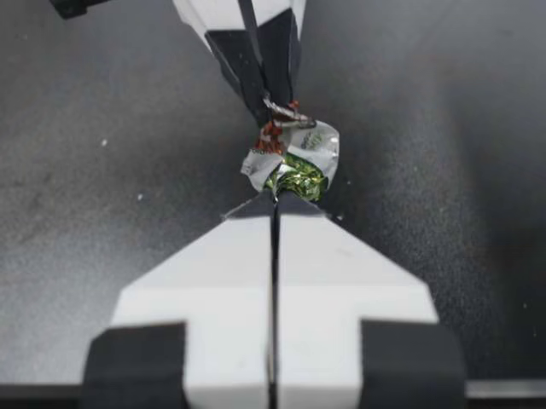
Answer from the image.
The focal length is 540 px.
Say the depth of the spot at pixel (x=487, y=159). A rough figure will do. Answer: Roughly 15 in from the viewpoint.
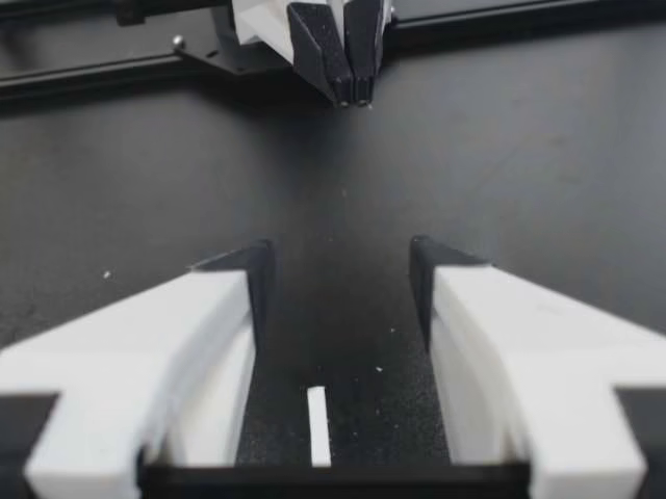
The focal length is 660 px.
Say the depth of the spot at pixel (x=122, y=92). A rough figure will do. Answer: Roughly 24 in from the viewpoint.
